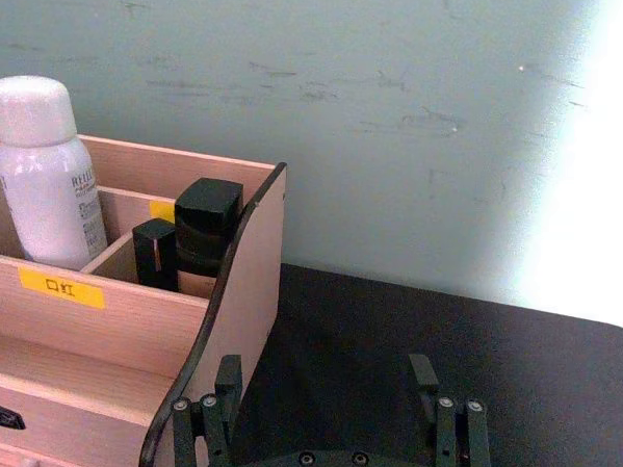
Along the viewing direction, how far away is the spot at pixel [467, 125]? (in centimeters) It's about 33.8 cm away.
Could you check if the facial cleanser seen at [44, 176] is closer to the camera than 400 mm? Yep.
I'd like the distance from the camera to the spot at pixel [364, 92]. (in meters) 0.340 m.
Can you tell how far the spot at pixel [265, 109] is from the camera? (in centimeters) I'd say 36.2 cm.
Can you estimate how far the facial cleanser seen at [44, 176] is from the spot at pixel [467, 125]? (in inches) Straight line: 11.9 in.
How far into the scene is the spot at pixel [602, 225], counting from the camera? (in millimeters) That's 357 mm.
